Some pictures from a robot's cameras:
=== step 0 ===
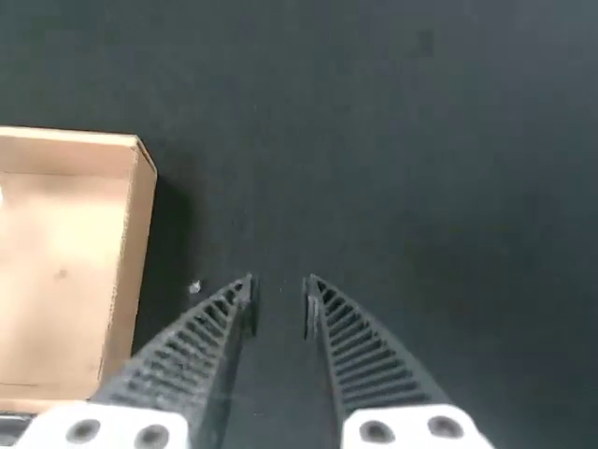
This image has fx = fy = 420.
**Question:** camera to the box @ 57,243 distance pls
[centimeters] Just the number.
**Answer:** 27.2

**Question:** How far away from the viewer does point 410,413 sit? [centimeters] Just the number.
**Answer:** 7.7

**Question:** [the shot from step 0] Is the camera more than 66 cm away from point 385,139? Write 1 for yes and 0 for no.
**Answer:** 0

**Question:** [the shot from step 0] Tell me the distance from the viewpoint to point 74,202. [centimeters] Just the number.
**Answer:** 27.9

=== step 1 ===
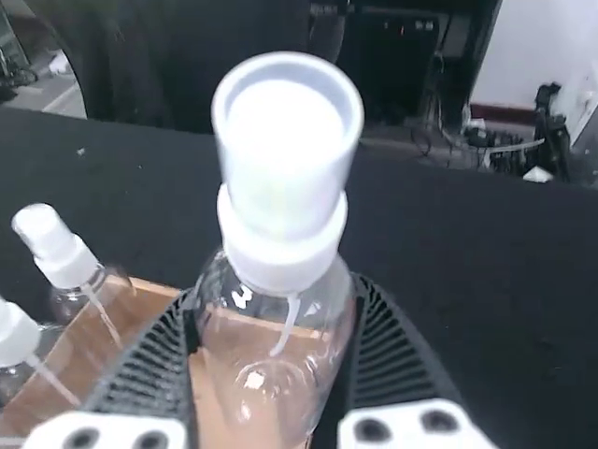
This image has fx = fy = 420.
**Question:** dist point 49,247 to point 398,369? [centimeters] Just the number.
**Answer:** 16.4

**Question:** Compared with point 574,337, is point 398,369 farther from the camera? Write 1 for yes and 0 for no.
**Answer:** 0

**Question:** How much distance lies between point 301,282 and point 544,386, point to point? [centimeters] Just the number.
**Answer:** 24.6

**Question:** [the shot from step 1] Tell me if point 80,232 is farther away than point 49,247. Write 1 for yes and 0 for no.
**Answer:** 1

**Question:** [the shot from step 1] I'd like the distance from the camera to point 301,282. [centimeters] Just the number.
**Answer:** 9.1

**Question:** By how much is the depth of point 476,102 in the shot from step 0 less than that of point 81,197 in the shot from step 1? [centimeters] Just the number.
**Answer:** 8.4

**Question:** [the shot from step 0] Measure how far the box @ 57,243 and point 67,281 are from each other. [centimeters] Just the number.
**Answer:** 2.6

